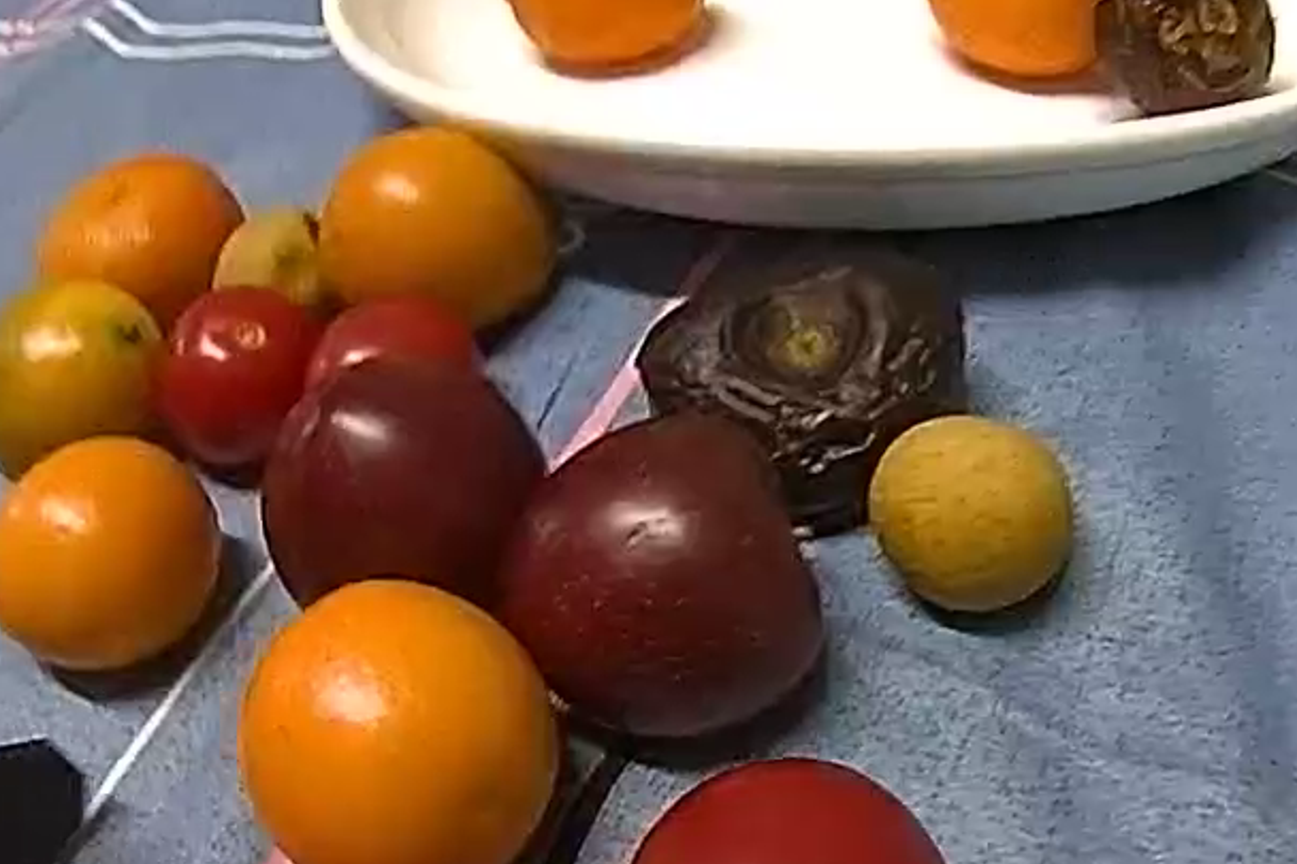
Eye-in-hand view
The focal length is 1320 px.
required jaw opening for the small yellow-tan round fruit seen at column 967, row 508 = 2.6 centimetres
